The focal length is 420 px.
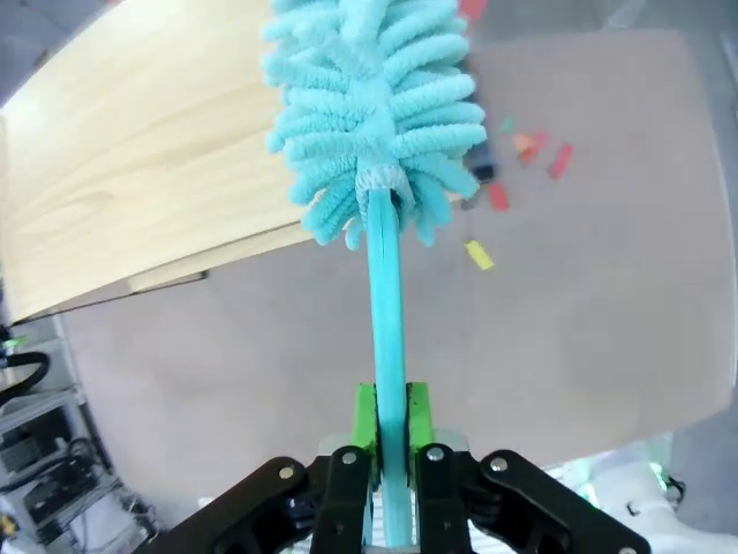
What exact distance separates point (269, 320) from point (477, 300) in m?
0.302

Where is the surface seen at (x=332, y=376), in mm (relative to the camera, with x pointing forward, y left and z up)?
(599, 35, -127)

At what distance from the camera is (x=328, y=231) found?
0.478 ft

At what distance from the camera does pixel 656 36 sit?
1.270ft

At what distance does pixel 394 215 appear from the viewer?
0.133 meters

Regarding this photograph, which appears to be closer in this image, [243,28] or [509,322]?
[243,28]

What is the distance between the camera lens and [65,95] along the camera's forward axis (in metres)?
0.262

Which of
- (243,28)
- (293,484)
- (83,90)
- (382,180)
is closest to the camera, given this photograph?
(293,484)

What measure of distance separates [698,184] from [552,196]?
21.5cm

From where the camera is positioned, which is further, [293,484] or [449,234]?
[449,234]

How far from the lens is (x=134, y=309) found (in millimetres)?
701

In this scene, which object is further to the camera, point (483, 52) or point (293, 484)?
point (483, 52)

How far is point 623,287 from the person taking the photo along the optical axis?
46.4 cm

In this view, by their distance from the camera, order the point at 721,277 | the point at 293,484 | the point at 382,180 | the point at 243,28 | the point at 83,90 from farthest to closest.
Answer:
the point at 721,277, the point at 83,90, the point at 243,28, the point at 382,180, the point at 293,484

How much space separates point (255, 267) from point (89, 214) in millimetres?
350

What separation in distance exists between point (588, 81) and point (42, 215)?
24.37 inches

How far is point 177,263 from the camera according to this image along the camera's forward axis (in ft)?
0.828

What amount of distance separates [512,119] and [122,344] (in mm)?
764

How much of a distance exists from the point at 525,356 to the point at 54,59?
2.032 feet

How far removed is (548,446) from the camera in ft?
1.705

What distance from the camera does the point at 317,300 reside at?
59.0 centimetres

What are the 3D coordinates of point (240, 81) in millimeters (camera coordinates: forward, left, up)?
(214, 66, 118)

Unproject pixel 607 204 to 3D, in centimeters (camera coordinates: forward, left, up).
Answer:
(45.5, -31.2, 10.5)
